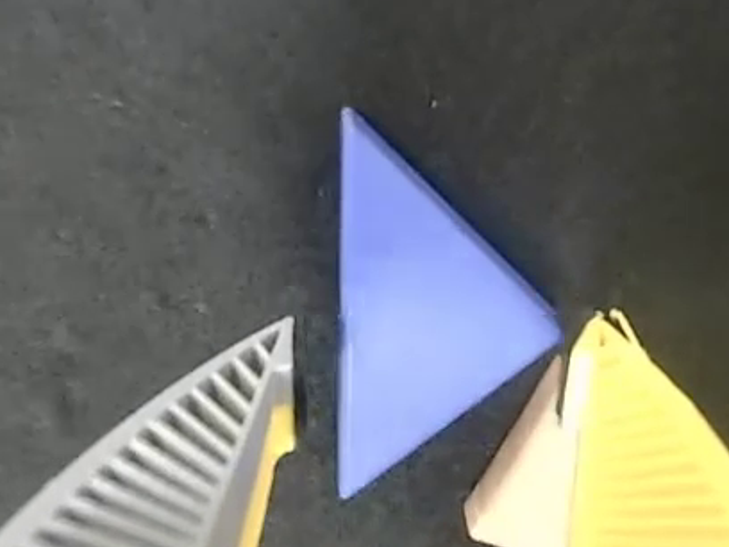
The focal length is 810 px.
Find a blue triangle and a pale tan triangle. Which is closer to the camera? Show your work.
Blue triangle: pixel (442, 322), depth ≈ 11.5 cm
Pale tan triangle: pixel (517, 510), depth ≈ 13.6 cm
Compare the depths: 11.5 < 13.6
Answer: blue triangle
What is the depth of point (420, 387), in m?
0.12
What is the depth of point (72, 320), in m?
0.12
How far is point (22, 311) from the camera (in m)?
0.12
